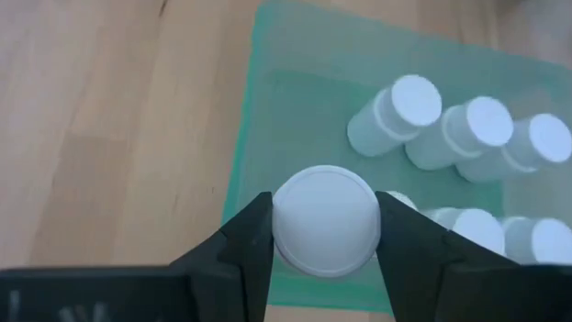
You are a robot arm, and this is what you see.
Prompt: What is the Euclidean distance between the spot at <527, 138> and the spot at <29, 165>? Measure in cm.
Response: 33.7cm

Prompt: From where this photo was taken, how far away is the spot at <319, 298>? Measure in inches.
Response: 8.5in

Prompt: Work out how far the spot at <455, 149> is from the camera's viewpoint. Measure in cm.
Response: 21.3cm

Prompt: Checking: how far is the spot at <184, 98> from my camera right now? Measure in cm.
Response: 23.1cm

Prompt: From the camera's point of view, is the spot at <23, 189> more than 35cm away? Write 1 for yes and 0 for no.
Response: 0

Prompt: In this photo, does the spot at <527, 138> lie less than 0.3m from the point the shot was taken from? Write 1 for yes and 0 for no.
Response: 1

